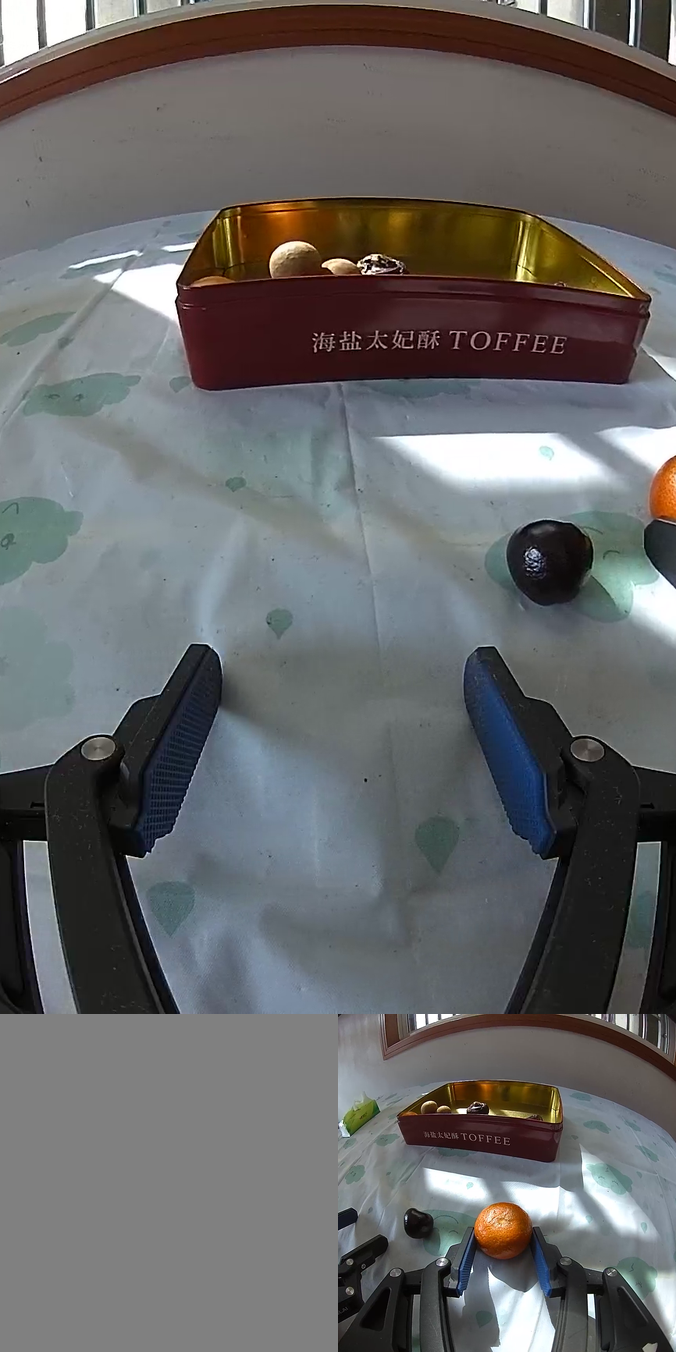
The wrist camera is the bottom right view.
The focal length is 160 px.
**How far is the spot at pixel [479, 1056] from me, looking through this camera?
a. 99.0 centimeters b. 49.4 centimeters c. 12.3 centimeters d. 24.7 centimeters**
b. 49.4 centimeters

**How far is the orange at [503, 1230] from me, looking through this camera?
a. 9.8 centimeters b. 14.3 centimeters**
a. 9.8 centimeters

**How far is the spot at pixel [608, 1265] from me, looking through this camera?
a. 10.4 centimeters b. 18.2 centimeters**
a. 10.4 centimeters

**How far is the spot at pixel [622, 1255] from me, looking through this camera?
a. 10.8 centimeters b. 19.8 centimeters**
a. 10.8 centimeters

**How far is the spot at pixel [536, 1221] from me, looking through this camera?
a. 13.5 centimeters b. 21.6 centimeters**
a. 13.5 centimeters

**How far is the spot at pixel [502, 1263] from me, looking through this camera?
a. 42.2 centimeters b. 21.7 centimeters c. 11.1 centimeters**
c. 11.1 centimeters

